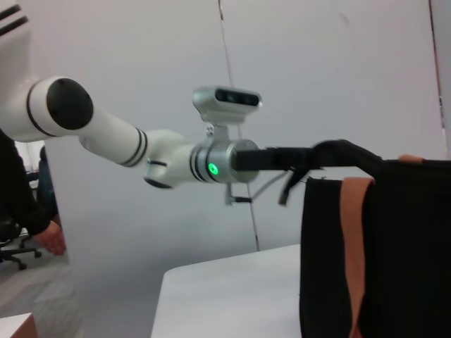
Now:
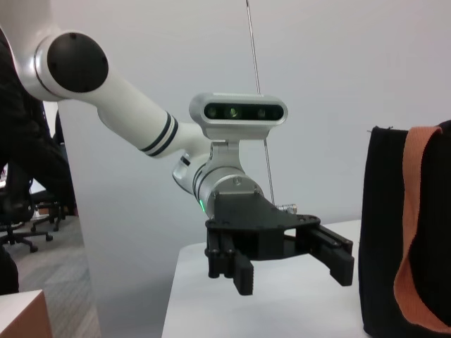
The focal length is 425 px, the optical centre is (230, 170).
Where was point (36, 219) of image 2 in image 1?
[25, 235]
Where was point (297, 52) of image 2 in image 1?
[270, 78]
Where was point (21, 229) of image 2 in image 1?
[9, 246]
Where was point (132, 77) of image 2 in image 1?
[114, 106]
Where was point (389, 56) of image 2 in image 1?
[357, 80]
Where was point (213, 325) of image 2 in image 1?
out of view
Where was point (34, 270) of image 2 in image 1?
[23, 288]
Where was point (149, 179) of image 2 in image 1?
[133, 203]
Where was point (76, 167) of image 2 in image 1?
[61, 194]
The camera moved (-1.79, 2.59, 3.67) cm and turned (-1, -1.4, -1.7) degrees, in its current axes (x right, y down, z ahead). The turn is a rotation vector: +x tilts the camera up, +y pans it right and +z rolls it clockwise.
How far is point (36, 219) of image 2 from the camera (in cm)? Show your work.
In image 1: (25, 235)
Lens distortion: small
Corrected for the turn = (25, 235) rotated by (1, 1.4, 1.7) degrees = (36, 221)
Shift in y = 221 - 219 = 2 px, too small to triangulate
Depth by eye ~ 503.8 cm
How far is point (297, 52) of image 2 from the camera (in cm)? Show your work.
In image 1: (270, 78)
Lens distortion: small
Corrected for the turn = (270, 78) rotated by (1, 1.4, 1.7) degrees = (284, 71)
Shift in y = 71 - 52 = 19 px
Pixels from centre = 71 - 170 = -99 px
Depth = (focal length * move down - pixels from centre * move ahead) / shift = (425 * 2.59 - (-99) * 3.67) / 19 = (1100.75 - (-363.33)) / 19 = 1464.08 / 19 = 77.1 cm
